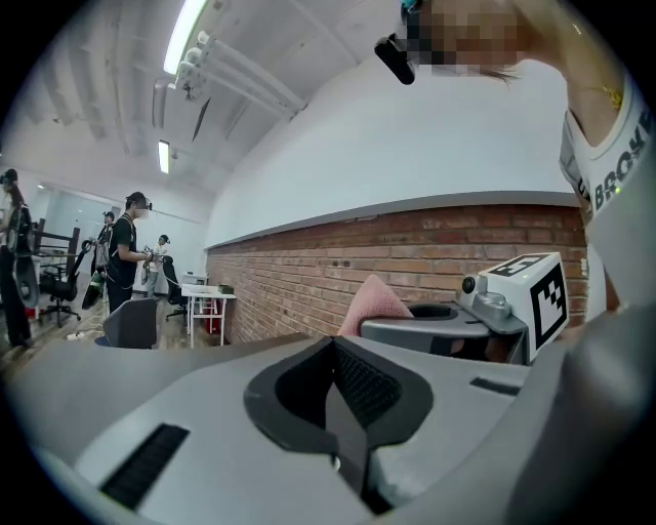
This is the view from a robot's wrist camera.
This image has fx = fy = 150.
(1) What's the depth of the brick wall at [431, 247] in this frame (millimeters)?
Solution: 533 mm
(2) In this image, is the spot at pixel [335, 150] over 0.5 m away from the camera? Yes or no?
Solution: Yes
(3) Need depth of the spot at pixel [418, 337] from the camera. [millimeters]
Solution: 94 mm
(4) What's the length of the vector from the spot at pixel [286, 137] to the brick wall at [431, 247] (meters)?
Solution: 1.652 m
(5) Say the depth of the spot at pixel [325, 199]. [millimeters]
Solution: 761 mm
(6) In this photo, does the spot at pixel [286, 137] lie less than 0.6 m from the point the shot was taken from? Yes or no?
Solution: No
